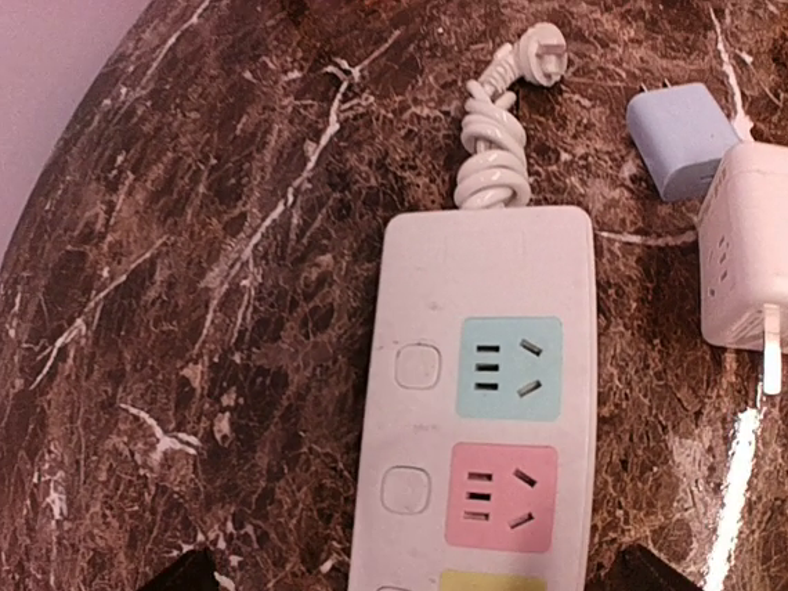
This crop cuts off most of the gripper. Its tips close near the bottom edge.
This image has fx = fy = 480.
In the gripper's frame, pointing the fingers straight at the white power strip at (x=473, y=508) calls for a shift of 1.8 centimetres to the right and 2.2 centimetres down.
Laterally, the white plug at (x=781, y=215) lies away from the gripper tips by 10.9 centimetres to the right.
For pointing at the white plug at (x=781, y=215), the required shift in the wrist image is up.
